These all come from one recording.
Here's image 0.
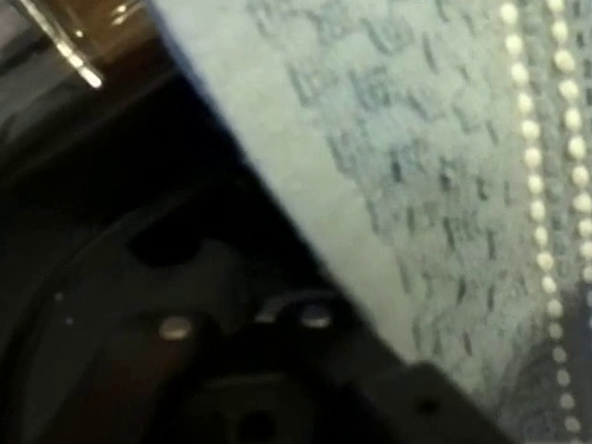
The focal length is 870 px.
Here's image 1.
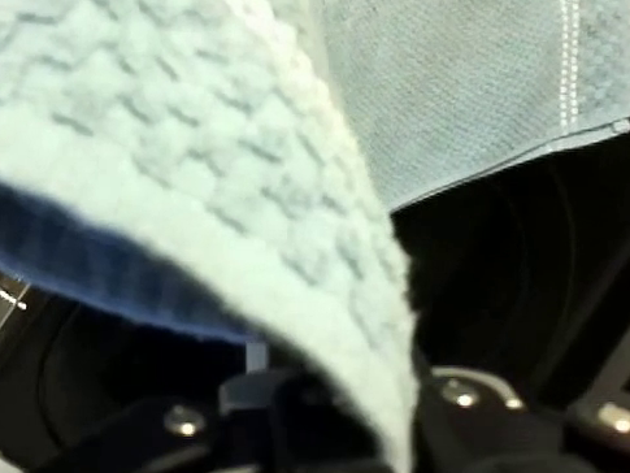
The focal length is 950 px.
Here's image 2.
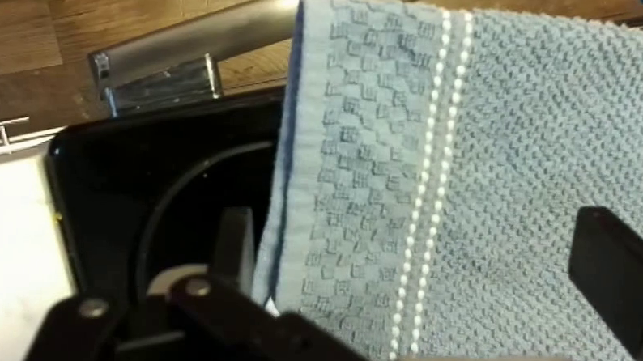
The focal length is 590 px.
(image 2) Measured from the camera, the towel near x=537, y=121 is 0.245 m away.
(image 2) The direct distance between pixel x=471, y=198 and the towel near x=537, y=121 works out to 0.041 m.
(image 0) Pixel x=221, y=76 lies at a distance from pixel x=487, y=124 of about 0.046 m.
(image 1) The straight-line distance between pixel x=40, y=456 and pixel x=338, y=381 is 0.460 m.
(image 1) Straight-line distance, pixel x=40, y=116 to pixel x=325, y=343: 0.044 m.
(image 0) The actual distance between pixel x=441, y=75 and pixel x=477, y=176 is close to 0.019 m.
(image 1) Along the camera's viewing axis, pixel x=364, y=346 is 0.121 m out.
